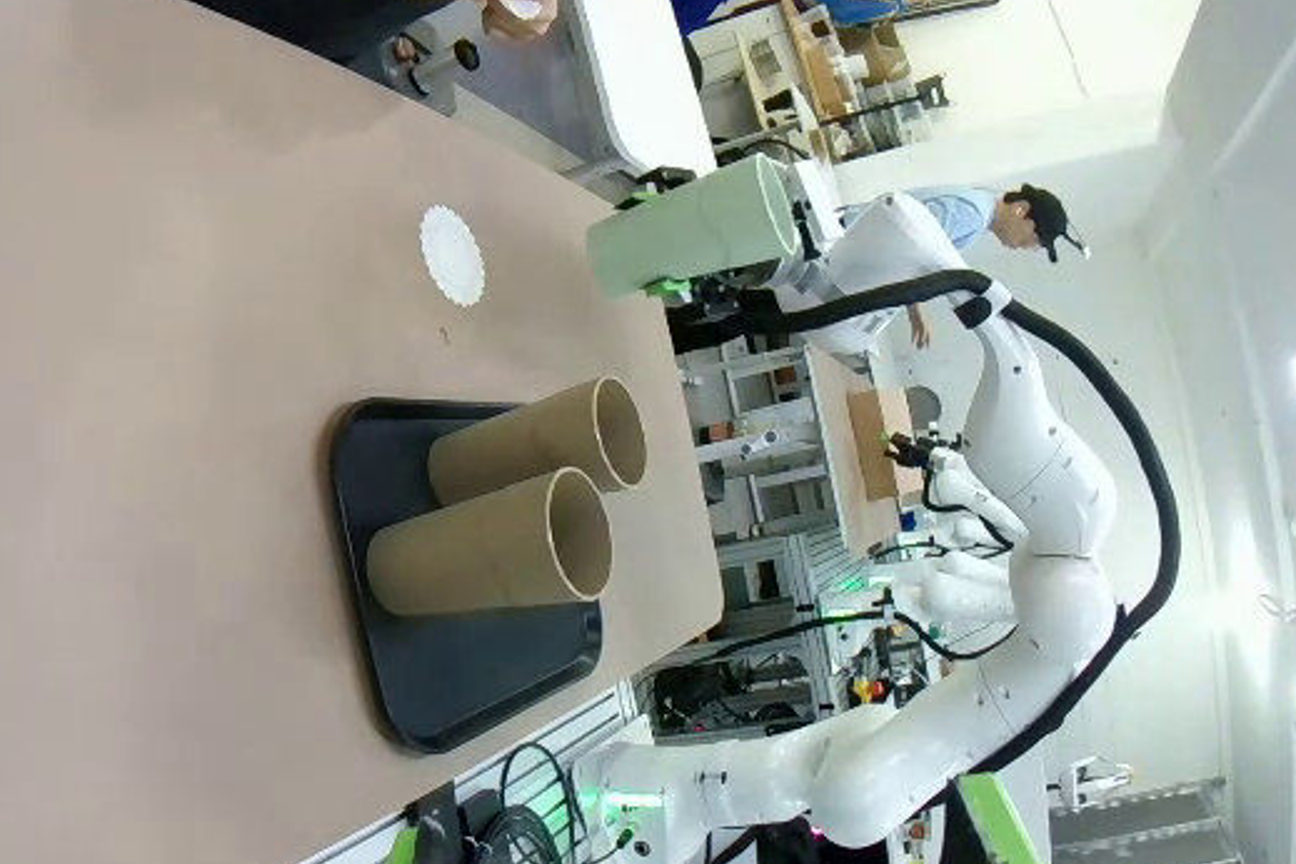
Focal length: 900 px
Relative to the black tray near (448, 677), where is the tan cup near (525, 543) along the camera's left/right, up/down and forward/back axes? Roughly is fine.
Right by 8 cm / up by 10 cm / back by 13 cm.
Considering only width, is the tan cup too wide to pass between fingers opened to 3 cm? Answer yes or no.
Yes.
